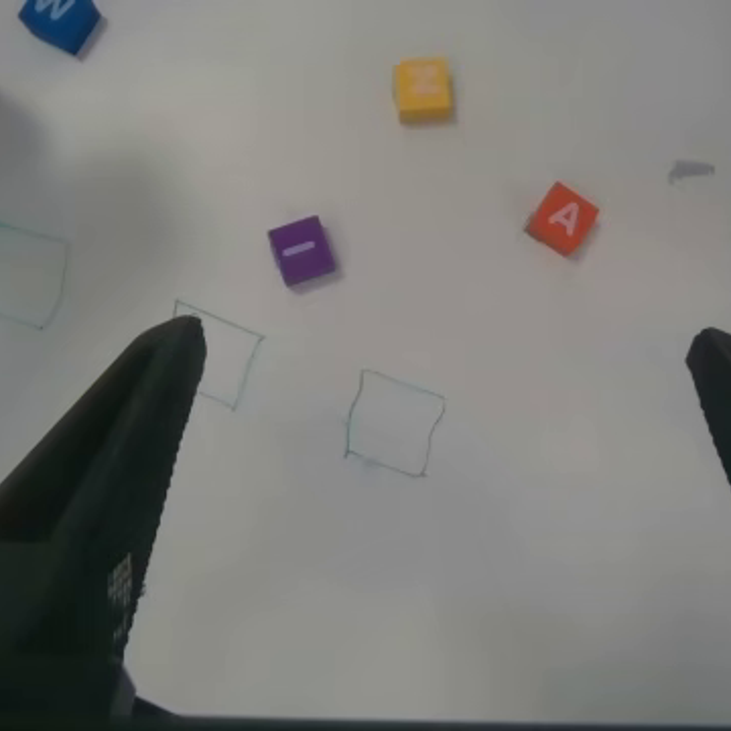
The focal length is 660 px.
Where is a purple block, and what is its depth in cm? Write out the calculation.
Location: (299, 240)
Opposite edges: (293, 225), (311, 279)
Span in the image = √((311 − 293)² + (279 − 225)²) = 57 px
Actual span ≈ 3.1 cm
Distance = focal length × actual span / span in the image = 660 × 3.1 / 57 = 35.9 cm
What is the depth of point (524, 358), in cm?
38.0
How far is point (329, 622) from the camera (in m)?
0.36
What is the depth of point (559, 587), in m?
0.37
